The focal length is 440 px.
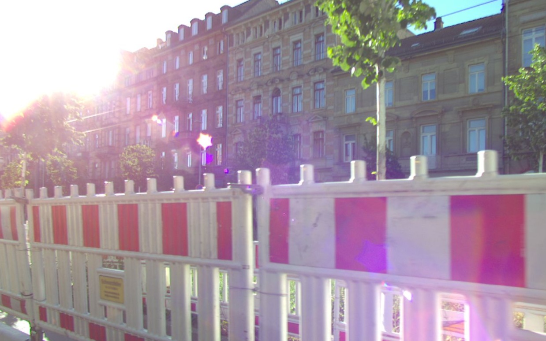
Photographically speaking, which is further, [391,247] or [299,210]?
[299,210]

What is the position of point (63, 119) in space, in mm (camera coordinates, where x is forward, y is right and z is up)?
(11984, -5668, 1342)

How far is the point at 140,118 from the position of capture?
172 feet

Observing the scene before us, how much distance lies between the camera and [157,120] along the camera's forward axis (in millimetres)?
50158

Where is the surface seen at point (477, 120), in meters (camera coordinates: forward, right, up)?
(27.83, 12.78, 3.01)

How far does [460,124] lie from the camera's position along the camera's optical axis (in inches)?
1105

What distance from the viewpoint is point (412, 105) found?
99.5 feet

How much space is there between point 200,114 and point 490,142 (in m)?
28.1

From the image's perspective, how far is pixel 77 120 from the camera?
39.2ft

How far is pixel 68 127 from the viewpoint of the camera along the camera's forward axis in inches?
501

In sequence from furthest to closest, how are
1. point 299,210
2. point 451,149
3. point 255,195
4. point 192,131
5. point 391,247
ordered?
point 192,131 → point 299,210 → point 255,195 → point 451,149 → point 391,247

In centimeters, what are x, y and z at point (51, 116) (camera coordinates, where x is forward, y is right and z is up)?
(1110, -554, 130)

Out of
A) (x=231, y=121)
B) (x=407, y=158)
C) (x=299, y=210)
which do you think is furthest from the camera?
(x=231, y=121)

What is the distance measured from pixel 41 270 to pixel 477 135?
26235 mm

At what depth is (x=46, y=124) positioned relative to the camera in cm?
1107

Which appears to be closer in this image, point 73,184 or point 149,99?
point 149,99

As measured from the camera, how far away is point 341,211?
3333 centimetres

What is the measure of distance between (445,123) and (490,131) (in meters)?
2.81

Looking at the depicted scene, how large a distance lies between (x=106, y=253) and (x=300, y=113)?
102 feet

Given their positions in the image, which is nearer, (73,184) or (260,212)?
(73,184)

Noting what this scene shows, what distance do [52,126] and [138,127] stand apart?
141ft

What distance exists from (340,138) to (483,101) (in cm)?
1026

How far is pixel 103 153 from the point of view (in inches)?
2172
